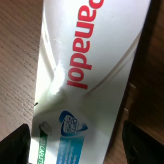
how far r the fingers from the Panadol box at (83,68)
The Panadol box at (83,68) is located 5 centimetres from the end effector's fingertips.
